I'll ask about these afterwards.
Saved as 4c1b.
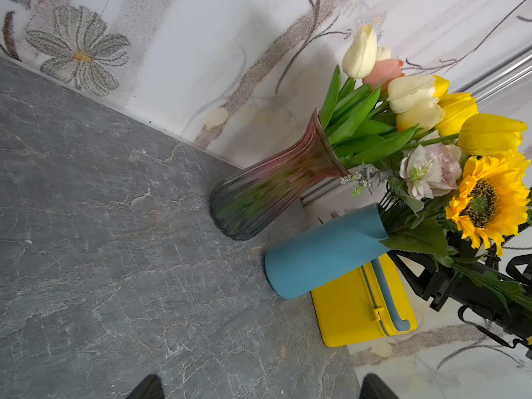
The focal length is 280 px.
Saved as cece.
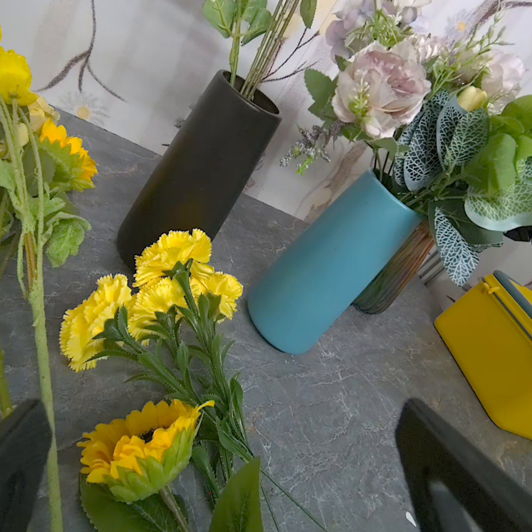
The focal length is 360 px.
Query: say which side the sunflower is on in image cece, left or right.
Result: left
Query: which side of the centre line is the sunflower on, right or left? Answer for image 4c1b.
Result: right
